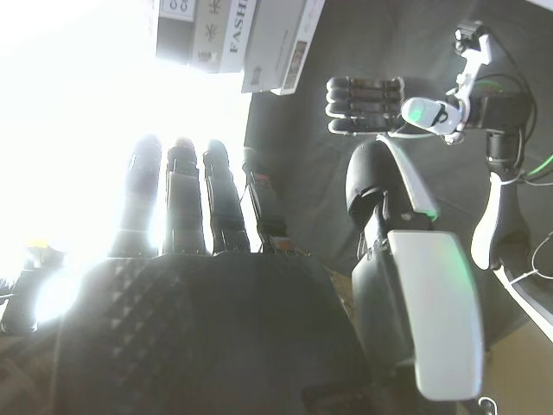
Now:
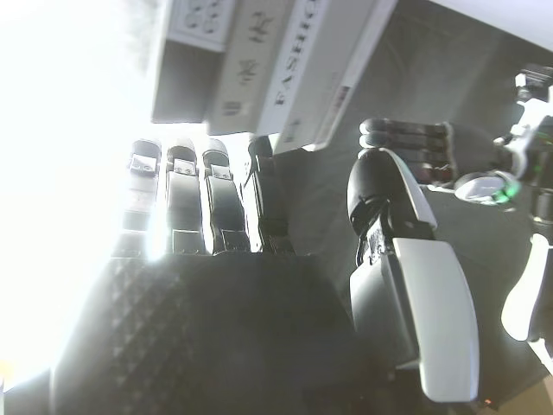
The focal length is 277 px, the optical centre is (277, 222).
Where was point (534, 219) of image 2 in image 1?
[488, 159]
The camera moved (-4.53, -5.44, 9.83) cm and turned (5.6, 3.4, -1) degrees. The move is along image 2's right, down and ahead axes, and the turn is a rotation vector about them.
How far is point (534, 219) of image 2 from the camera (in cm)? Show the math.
In image 1: (488, 159)
Lens distortion: too large to triangulate
Depth by eye ≈ 41.8 cm
